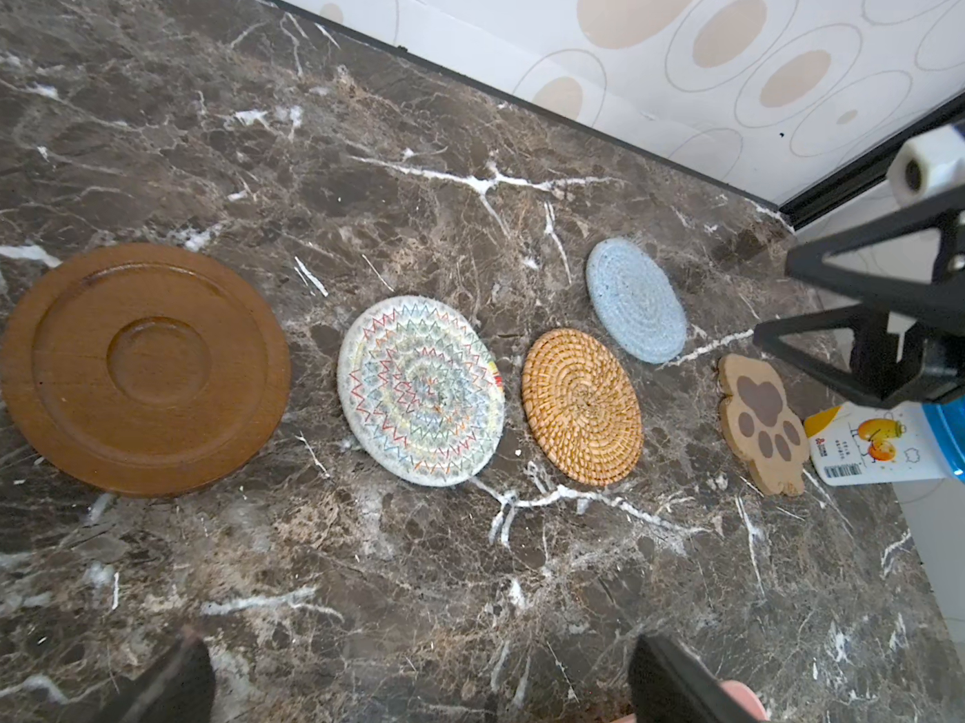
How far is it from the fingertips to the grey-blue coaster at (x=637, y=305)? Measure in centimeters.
approx. 36.1 cm

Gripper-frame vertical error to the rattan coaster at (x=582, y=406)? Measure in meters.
0.058 m down

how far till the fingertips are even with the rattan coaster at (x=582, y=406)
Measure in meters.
approx. 0.222 m

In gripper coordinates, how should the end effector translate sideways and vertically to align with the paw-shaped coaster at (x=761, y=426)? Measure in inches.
11.9 in to the right, 4.4 in down

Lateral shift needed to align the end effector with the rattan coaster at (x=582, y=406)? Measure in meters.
0.113 m to the right

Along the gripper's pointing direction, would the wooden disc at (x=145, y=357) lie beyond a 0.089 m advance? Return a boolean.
true

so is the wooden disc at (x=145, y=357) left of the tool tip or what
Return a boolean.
true

